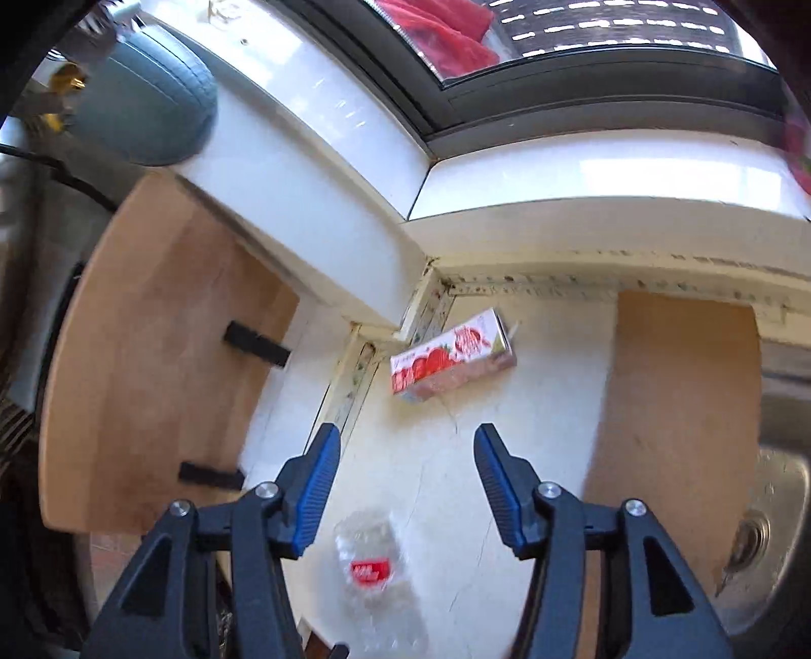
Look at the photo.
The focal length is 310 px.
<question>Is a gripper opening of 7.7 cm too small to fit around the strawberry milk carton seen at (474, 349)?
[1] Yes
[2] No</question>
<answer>[2]</answer>
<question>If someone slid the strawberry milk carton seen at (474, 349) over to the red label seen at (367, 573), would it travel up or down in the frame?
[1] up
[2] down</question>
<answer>[2]</answer>
